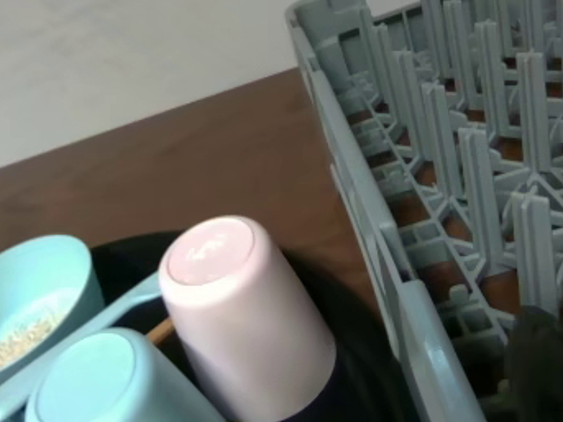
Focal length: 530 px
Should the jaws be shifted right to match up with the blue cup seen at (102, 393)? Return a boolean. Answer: false
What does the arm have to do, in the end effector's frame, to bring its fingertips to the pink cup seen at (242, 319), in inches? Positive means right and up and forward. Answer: 0.1, -3.6, 4.5
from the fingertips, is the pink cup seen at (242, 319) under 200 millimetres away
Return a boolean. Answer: true
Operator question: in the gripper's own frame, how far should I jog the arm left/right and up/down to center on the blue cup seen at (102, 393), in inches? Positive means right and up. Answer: -2.0, -3.7
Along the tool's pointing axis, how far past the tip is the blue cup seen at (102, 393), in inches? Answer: 2.9
